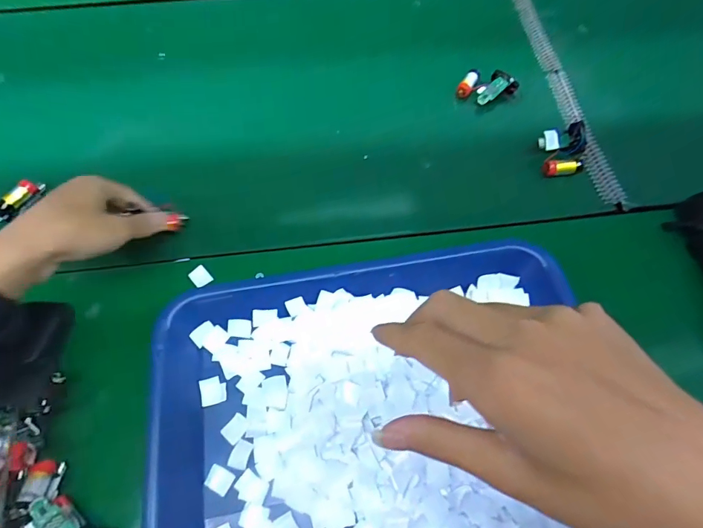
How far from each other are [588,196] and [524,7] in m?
0.29

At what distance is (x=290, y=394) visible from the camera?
1.078 ft

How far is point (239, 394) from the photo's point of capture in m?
0.33

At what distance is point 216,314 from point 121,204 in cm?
13.9

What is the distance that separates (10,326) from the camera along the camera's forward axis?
0.26 metres

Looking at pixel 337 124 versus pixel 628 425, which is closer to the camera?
pixel 628 425

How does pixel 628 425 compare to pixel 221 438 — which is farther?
pixel 221 438

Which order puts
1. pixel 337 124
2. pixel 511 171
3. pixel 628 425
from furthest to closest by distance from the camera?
pixel 337 124, pixel 511 171, pixel 628 425

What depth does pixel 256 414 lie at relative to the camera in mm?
325

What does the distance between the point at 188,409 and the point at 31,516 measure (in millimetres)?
111

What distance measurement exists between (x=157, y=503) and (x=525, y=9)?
2.190 feet

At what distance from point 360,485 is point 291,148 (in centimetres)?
44.8

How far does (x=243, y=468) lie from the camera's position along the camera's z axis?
30.7 centimetres

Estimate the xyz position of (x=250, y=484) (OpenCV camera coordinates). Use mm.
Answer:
(-74, 161, 302)

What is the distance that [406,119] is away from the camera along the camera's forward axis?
0.54 metres

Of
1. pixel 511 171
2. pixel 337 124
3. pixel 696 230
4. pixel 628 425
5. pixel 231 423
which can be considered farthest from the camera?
pixel 337 124

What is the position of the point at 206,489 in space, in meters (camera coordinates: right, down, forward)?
(-0.106, 0.164, 0.301)

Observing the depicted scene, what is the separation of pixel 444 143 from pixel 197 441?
16.49 inches

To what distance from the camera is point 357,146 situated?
0.57m

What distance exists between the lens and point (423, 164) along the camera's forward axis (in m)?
0.53

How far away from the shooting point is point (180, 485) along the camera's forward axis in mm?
295

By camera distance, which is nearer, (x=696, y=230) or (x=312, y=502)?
(x=312, y=502)

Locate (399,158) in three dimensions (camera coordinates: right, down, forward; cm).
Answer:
(6.4, -14.1, 55.0)
